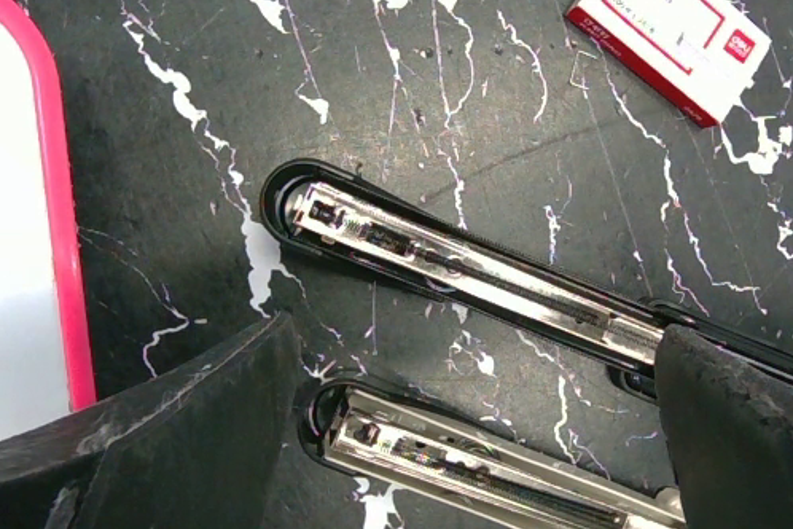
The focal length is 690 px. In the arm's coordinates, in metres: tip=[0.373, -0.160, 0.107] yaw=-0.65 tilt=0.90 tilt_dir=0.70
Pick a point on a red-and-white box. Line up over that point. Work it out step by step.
Red-and-white box: at (650, 10)
Where the gripper would land: (406, 301)
Error right in the picture ≈ 0.085 m
Error up in the picture ≈ 0.102 m
Picture right, in the arm's axes = (cos(yaw), sin(yaw)) = (cos(-0.65), sin(-0.65)) = (0.796, -0.605)
Picture up, in the arm's axes = (-sin(yaw), cos(yaw)) = (0.605, 0.796)
Move = error right · picture right + error up · picture up = 0.085 · (0.796, -0.605) + 0.102 · (0.605, 0.796) = (0.129, 0.030) m
Goal = tip + move = (0.373, -0.160) + (0.129, 0.030) = (0.502, -0.130) m
Distance to move = √(0.129² + 0.030²) = 0.132 m
Already lined up (within 0.02 m)? 0.132 ≥ 0.02, so no
